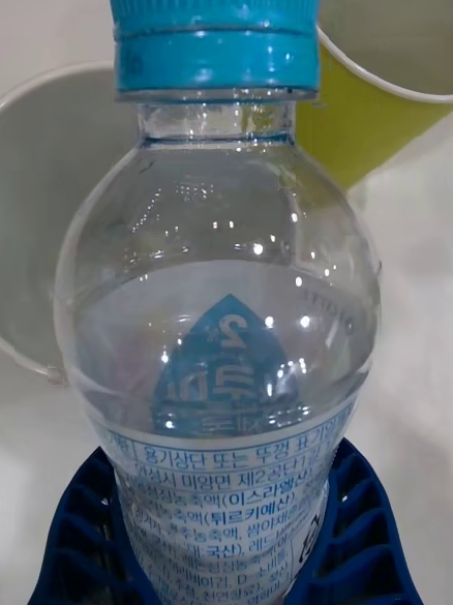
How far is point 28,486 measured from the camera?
39.9 cm

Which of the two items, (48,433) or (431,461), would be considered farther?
(431,461)

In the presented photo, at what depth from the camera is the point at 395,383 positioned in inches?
19.29

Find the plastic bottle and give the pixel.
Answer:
(219, 312)

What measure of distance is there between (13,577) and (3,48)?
57.8 centimetres

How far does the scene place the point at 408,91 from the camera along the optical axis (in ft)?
0.924

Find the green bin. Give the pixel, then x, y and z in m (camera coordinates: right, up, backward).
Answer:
[373, 107], at (0.112, 0.149, -0.307)

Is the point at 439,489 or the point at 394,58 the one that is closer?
the point at 394,58

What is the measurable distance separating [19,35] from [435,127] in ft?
1.853

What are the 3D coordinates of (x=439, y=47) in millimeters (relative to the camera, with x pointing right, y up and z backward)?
(203, 244, -384)

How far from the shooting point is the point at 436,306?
0.521 m

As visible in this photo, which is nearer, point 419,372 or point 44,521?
point 44,521

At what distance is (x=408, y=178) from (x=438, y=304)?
0.177m

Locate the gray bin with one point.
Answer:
(33,209)

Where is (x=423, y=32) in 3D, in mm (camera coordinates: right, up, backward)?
(192, 262, -391)

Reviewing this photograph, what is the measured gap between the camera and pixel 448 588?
0.451 m

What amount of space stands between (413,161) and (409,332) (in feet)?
0.790

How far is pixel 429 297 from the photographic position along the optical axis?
0.522 meters

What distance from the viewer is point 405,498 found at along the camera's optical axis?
1.519 feet

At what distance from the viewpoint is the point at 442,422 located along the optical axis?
490 mm
